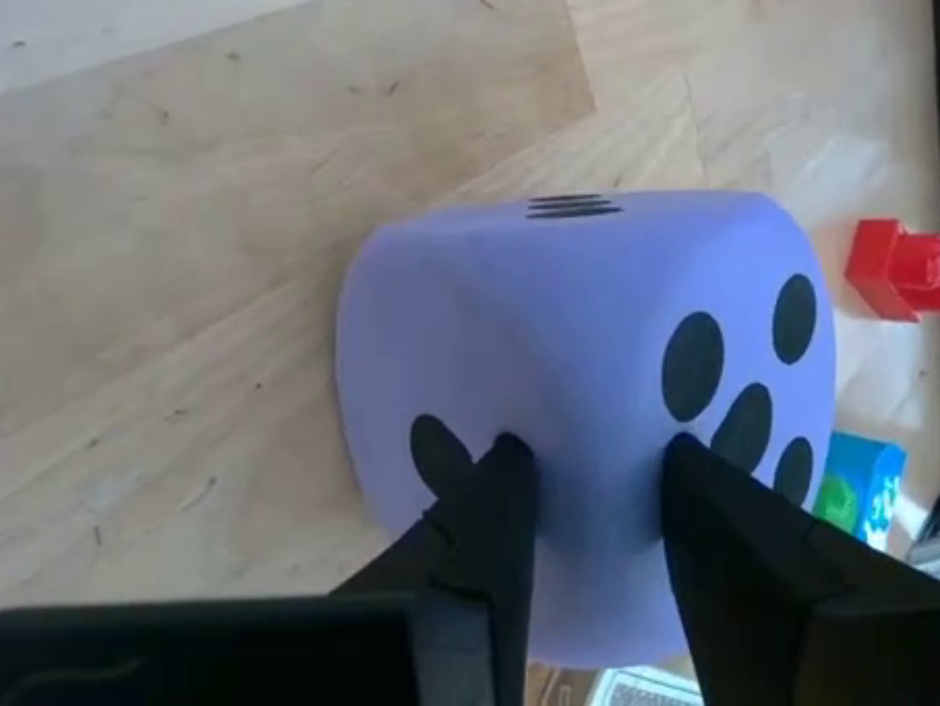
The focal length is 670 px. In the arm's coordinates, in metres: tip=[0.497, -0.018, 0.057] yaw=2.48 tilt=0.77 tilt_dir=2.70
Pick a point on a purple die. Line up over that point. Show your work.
Purple die: at (595, 321)
Going straight down, the gripper lands at: (412, 391)
Gap right in the picture ≈ -0.009 m (measured parallel to the ground, though from here the point appears right of the landing spot)
Gap up in the picture ≈ 0.025 m
Picture right, in the arm's axes = (cos(yaw), sin(yaw)) = (cos(2.48), sin(2.48)) = (-0.789, 0.614)
Picture up, in the arm's axes = (-sin(yaw), cos(yaw)) = (-0.614, -0.789)
Move = gap right · picture right + gap up · picture up = -0.009 · (-0.789, 0.614) + 0.025 · (-0.614, -0.789) = (-0.008, -0.025) m
Goal = tip + move = (0.497, -0.018) + (-0.008, -0.025) = (0.489, -0.043) m
Distance to move = √((-0.008)² + (-0.025)²) = 0.026 m
Lined up to begin with (within 0.02 m)? 0.026 ≥ 0.02, so no
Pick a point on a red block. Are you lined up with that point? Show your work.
Red block: at (907, 274)
Going straight down, the gripper lands at: (412, 391)
Gap right in the picture ≈ 0.250 m
Gap up in the picture ≈ 0.010 m
Picture right, in the arm's axes = (cos(yaw), sin(yaw)) = (cos(2.48), sin(2.48)) = (-0.789, 0.614)
Picture up, in the arm's axes = (-sin(yaw), cos(yaw)) = (-0.614, -0.789)
Move = gap right · picture right + gap up · picture up = 0.250 · (-0.789, 0.614) + 0.010 · (-0.614, -0.789) = (-0.203, 0.146) m
Goal = tip + move = (0.497, -0.018) + (-0.203, 0.146) = (0.294, 0.128) m
Distance to move = √((-0.203)² + 0.146²) = 0.250 m
Lined up (within 0.02 m)? 0.250 ≥ 0.02, so no
